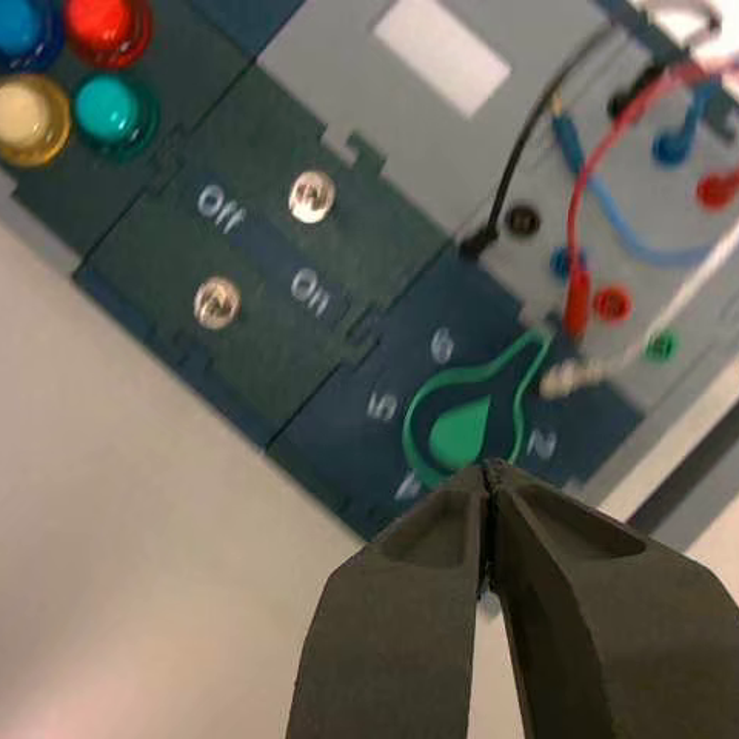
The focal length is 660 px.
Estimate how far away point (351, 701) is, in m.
0.069
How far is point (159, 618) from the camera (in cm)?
34.3
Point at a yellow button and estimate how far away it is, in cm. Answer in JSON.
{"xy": [26, 107], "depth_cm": 23.7}
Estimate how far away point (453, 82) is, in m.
0.242
